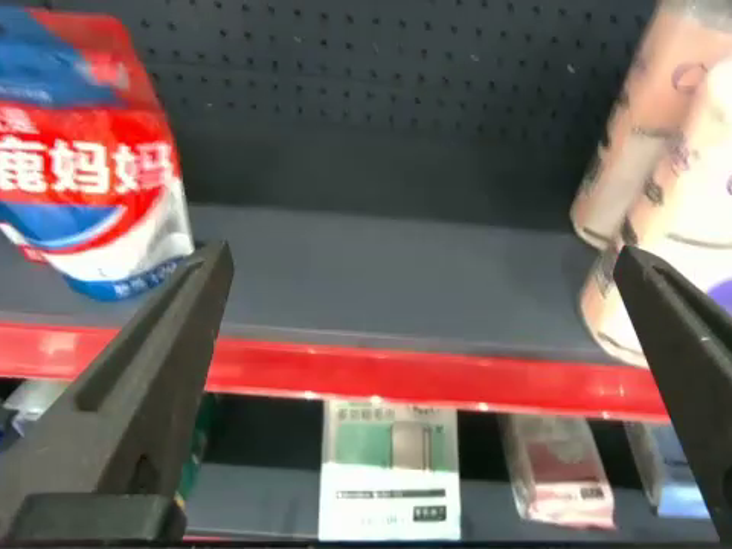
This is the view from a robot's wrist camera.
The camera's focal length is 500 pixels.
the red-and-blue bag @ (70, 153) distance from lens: 29.1 cm
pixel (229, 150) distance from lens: 49.3 cm
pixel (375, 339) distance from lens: 33.6 cm
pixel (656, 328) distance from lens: 10.9 cm
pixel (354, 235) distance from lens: 41.3 cm
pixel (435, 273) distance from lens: 38.7 cm
